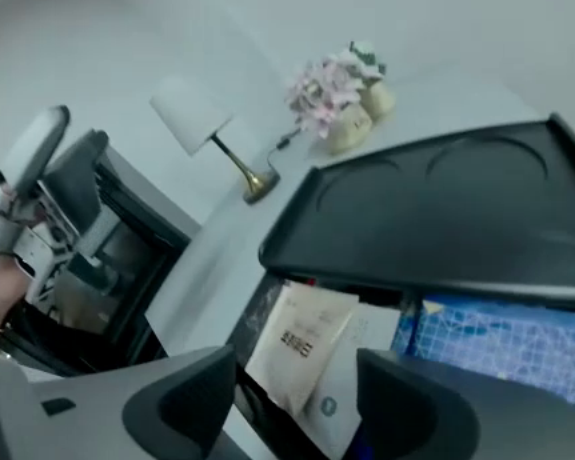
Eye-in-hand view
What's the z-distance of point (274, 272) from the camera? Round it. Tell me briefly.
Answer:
Approximately 18 centimetres.
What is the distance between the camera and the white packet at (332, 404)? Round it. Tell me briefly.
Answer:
It's about 9 centimetres away.
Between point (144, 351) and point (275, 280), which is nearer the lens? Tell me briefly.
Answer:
It's point (275, 280).
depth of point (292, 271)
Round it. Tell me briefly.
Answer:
15 centimetres or so.
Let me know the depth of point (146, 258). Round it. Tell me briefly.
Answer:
About 133 centimetres.
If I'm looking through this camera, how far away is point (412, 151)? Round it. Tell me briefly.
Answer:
Close to 16 centimetres.
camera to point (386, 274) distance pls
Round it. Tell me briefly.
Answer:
Roughly 10 centimetres from the viewpoint.
